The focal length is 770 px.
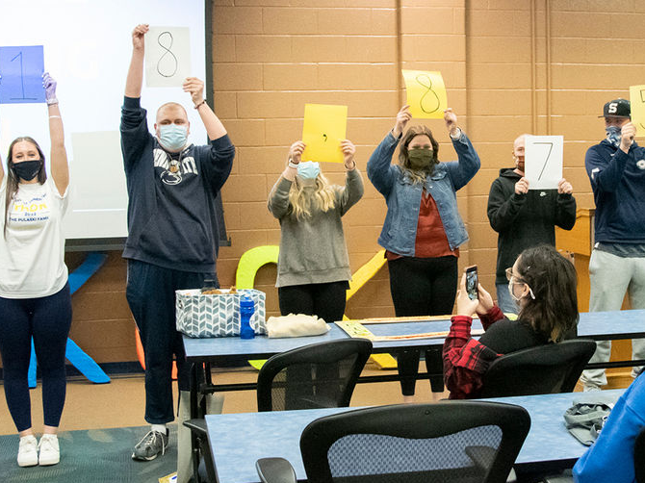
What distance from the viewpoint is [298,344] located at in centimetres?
284

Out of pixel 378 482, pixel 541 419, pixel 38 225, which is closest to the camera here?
pixel 378 482

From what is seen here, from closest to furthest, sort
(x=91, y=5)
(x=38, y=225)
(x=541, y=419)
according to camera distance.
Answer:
(x=541, y=419) → (x=38, y=225) → (x=91, y=5)

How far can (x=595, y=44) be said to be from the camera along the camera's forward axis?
557cm

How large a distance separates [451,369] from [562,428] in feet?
1.55

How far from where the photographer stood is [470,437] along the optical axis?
1450 millimetres

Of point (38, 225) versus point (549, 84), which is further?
point (549, 84)

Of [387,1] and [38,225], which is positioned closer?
[38,225]

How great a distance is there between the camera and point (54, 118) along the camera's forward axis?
3.47 metres

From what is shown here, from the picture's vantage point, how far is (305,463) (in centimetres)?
140

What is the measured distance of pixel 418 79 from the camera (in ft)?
12.2

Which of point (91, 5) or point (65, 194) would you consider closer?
point (65, 194)

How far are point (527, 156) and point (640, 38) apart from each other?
2.62 metres

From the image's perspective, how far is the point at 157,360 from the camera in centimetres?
342

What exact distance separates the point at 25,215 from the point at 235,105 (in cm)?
203

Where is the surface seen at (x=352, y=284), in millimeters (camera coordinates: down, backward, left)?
(294, -5273, -208)

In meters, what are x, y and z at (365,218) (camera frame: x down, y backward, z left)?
(-0.16, -5.32, -0.30)

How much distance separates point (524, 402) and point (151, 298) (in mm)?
1832

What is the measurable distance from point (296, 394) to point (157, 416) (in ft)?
4.39

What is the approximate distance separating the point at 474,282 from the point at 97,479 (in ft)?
6.05

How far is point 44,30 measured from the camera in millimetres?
4750

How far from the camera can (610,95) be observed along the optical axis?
5.58 m

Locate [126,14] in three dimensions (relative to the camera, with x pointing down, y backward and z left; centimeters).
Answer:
(-142, -481, 123)
